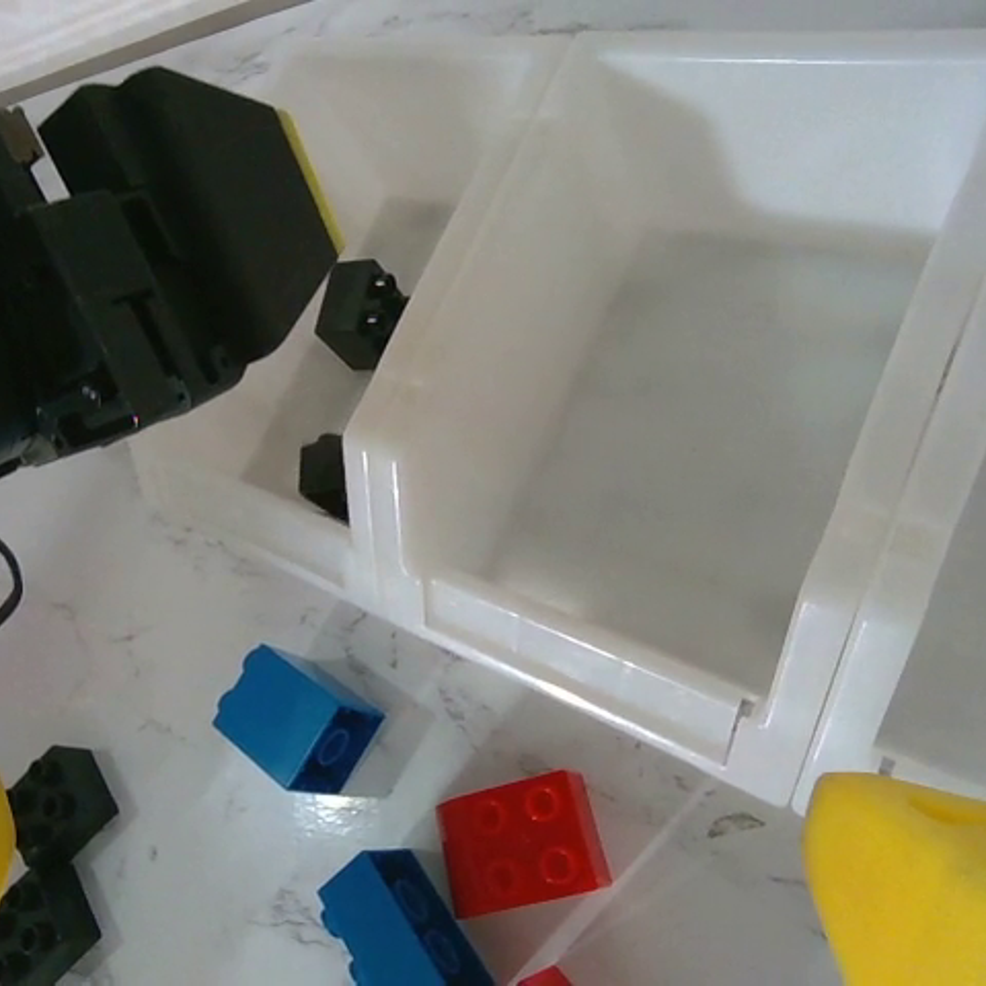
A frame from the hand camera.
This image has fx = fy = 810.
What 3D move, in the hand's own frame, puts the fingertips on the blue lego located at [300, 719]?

Move the gripper 34 millimeters left, 96 millimeters down and 131 millimeters forward.

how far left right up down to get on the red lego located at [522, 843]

I'd say 31 millimeters right and 105 millimeters down.

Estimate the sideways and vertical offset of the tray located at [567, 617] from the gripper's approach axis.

Aligning the claw with the tray located at [567, 617] in the gripper's frame takes 42 millimeters right and 47 millimeters down.

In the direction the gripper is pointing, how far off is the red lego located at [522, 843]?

I'd say 92 millimeters.

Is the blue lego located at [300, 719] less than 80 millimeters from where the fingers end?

No.

